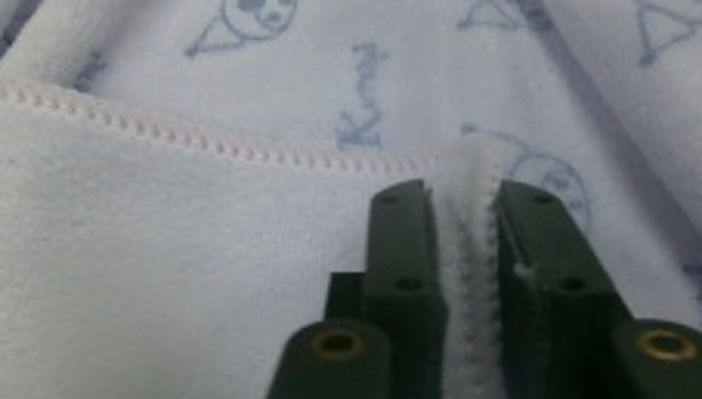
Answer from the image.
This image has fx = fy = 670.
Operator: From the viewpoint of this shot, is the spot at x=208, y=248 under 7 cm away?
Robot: no
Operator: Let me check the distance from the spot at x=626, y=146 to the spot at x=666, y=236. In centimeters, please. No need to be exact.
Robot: My estimate is 2 cm.
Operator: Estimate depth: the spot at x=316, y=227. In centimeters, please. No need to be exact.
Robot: Depth: 11 cm.
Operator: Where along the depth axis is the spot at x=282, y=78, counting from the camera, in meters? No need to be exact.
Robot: That's 0.14 m.
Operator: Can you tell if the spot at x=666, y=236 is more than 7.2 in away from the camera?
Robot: no
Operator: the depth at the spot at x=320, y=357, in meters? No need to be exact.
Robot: 0.07 m.
